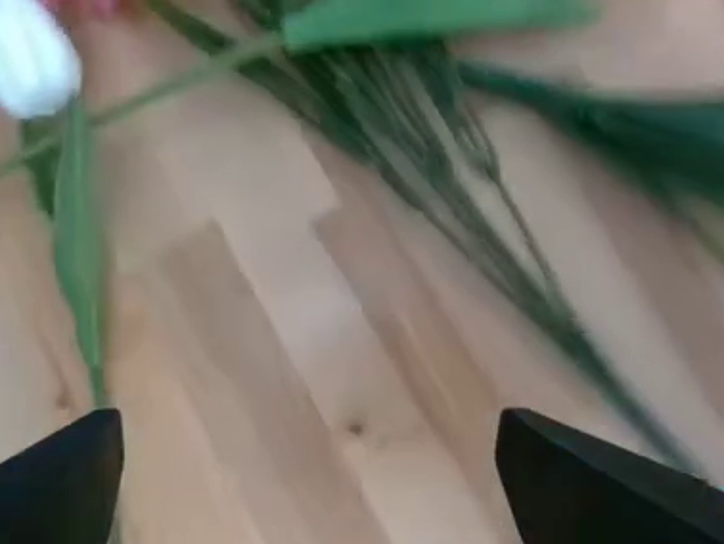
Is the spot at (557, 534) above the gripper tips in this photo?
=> no
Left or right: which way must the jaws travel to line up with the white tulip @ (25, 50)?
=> left
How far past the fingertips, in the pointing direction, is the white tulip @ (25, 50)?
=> approx. 15.4 centimetres
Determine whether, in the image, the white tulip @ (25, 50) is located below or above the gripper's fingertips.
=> above
